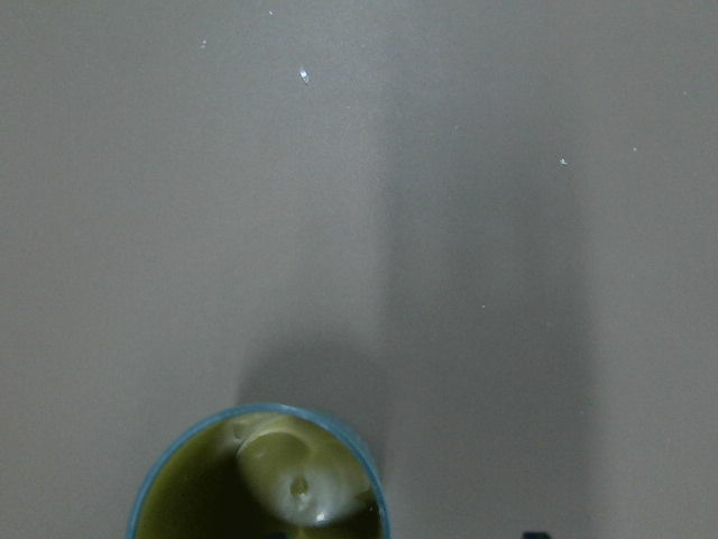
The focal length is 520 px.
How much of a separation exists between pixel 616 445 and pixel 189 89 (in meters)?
0.308

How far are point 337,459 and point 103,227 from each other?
0.182 metres

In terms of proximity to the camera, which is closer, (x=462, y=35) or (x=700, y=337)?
(x=700, y=337)

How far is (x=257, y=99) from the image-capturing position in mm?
311

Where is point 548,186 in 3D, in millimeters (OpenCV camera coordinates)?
(105, -45, 291)

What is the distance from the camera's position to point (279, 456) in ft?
0.844

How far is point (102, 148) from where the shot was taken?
0.306 meters

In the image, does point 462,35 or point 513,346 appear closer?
point 513,346

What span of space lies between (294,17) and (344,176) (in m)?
0.113

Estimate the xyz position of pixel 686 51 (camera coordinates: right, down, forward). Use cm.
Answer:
(19.5, -13.0, 30.9)

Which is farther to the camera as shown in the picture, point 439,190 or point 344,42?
point 344,42

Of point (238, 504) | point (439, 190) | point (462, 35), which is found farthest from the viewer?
point (462, 35)

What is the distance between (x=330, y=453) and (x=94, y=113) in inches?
9.48

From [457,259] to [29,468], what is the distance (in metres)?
0.246

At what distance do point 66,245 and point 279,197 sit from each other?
0.123m

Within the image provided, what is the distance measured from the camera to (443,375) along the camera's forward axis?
0.880ft

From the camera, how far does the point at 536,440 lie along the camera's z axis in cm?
25.9

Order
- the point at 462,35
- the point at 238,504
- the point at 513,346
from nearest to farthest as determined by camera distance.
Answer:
the point at 238,504
the point at 513,346
the point at 462,35

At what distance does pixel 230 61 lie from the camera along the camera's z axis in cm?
31.8

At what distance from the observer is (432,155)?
29.8cm

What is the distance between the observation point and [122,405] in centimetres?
26.9

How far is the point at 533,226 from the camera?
28.6 centimetres

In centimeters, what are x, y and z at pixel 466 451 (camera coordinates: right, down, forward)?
(5.3, 9.2, 25.9)
